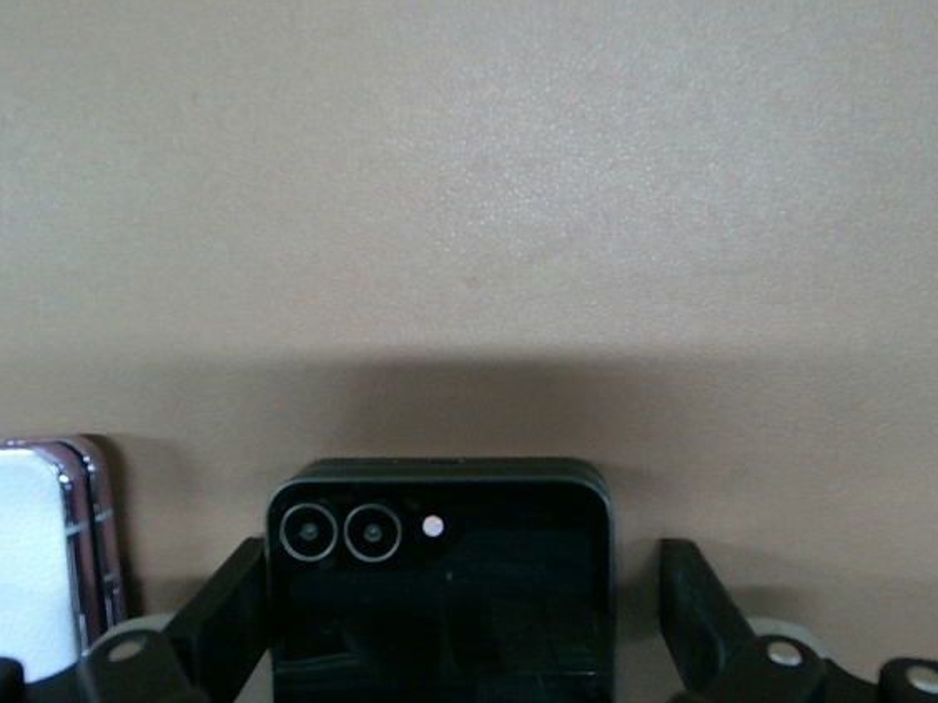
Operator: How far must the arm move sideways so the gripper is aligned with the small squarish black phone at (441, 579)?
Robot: 0.3 centimetres to the left
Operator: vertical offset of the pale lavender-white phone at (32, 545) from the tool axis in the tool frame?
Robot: 1.7 centimetres up
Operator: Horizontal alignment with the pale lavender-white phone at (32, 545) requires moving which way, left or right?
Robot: left
